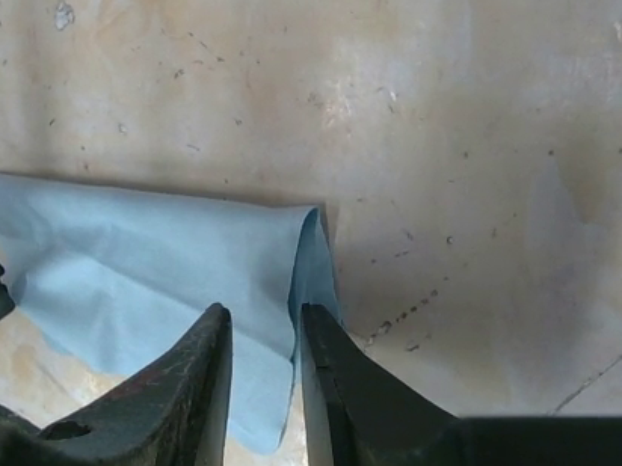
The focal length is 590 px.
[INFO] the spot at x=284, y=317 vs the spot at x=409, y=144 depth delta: 2.8 centimetres
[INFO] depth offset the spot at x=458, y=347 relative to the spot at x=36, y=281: -6.6 centimetres
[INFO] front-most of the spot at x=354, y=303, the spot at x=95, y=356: the spot at x=354, y=303
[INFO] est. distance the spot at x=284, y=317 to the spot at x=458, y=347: 4.5 centimetres
